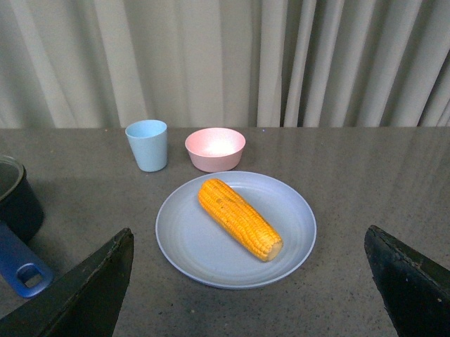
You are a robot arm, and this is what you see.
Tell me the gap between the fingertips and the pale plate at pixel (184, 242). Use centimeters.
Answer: 30.4 cm
